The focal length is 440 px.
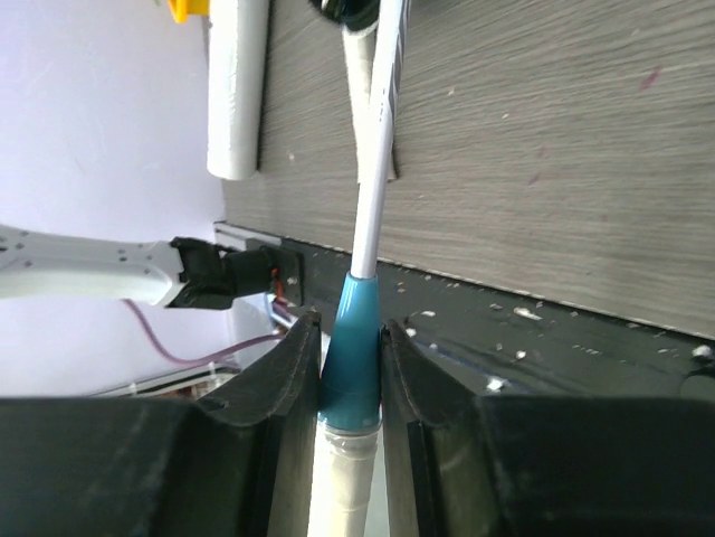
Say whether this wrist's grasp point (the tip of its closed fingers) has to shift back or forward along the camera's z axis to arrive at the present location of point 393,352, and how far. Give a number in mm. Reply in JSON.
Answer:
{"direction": "back", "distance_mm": 45}

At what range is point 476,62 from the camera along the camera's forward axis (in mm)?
267

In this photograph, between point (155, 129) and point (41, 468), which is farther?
point (155, 129)

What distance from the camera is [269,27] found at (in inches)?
19.89

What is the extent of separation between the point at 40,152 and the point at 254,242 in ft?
1.285

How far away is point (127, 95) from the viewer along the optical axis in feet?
2.476

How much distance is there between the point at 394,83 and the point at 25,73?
820 millimetres

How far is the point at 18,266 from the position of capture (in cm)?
38.5

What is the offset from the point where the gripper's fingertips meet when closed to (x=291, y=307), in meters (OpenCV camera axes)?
(-0.088, 0.034, 0.435)

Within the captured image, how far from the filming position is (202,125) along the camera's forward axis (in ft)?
2.711

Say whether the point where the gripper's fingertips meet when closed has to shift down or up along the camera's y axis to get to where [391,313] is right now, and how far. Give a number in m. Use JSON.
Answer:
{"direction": "down", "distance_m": 0.023}

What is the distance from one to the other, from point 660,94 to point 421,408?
0.196 m

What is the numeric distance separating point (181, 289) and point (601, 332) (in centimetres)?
43.0

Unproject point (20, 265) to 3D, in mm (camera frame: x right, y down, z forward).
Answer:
(-303, -2, 387)

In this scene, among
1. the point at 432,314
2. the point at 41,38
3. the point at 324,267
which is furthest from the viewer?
the point at 41,38

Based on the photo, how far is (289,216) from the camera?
0.553m

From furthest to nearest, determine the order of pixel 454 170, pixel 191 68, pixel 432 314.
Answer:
1. pixel 191 68
2. pixel 432 314
3. pixel 454 170

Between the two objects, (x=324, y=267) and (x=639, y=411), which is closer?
(x=639, y=411)

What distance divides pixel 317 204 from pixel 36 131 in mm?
542

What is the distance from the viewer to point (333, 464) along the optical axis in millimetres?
131

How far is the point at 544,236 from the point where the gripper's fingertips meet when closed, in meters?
0.152

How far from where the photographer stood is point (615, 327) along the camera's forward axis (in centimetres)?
22.4

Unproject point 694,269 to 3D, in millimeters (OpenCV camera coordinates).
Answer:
(147, 0, 189)

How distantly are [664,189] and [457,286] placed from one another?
149 millimetres

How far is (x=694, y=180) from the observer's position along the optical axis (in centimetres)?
18.3

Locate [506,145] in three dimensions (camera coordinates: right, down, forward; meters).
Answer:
(0.088, -0.073, 0.260)

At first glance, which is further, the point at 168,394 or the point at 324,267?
the point at 168,394
